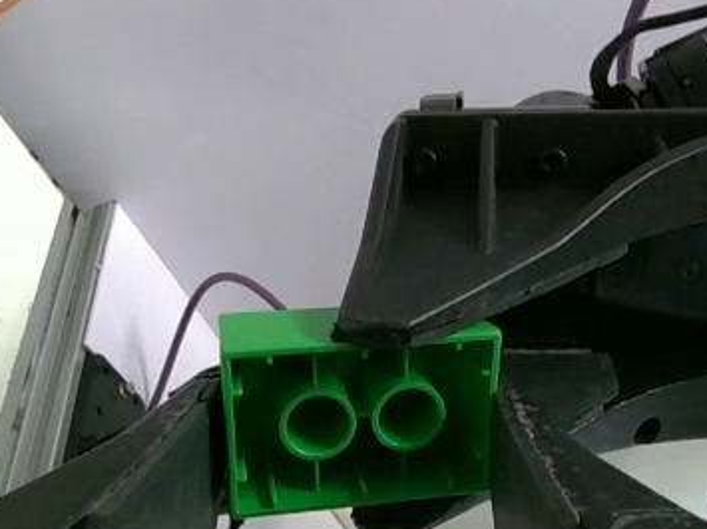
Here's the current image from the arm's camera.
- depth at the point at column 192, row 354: 0.77 metres
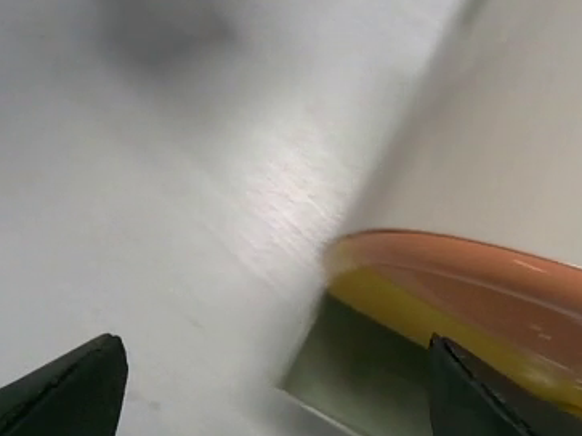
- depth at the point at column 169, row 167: 0.39 metres
